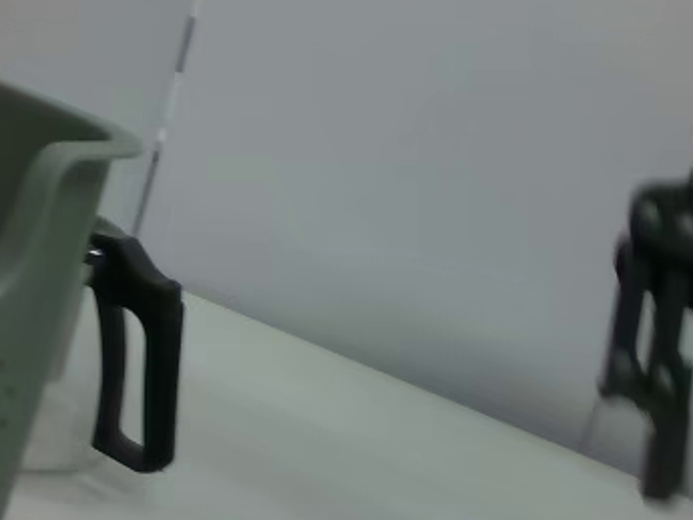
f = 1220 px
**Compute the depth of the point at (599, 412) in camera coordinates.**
Its depth is about 923mm.

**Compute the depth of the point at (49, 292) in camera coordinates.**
Its depth is about 340mm.

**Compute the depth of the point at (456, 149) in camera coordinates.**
Its depth is about 920mm.

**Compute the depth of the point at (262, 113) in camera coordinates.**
Its depth is about 951mm.

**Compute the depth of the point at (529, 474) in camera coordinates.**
Its depth is about 815mm.

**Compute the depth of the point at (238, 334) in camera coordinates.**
Its depth is about 904mm.

